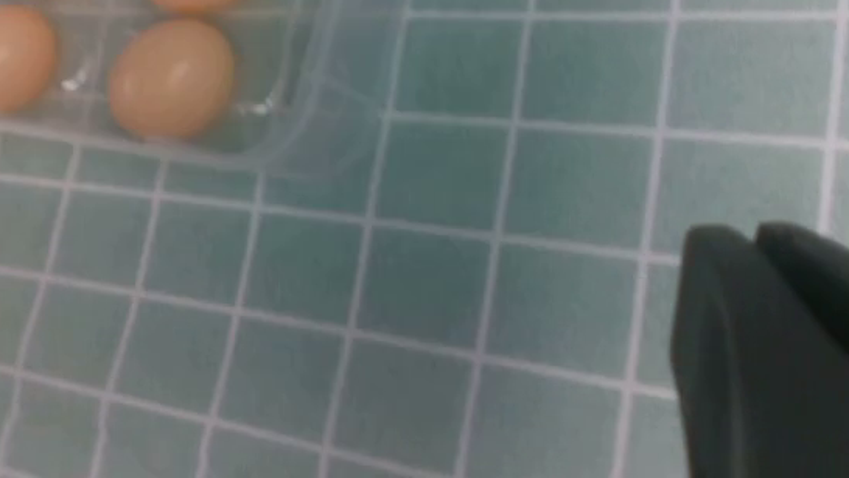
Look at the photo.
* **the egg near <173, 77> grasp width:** 47 millimeters
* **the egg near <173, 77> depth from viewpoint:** 337 millimeters
